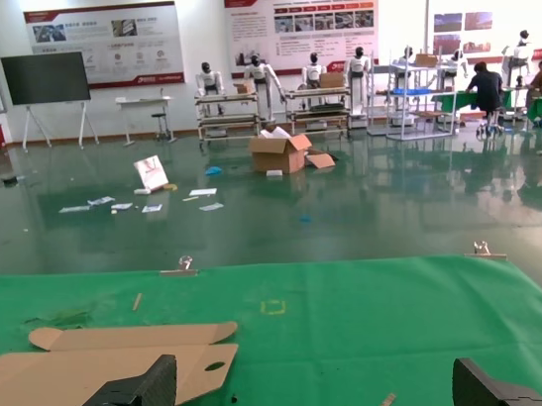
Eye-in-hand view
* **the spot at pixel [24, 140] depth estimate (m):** 6.71
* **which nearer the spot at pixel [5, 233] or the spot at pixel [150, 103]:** spot at pixel [5, 233]
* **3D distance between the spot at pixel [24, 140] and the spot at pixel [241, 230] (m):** 5.38
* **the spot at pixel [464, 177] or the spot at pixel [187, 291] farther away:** spot at pixel [464, 177]
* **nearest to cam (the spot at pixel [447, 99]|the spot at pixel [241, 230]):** spot at pixel [241, 230]
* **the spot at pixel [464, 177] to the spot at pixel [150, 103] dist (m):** 5.08
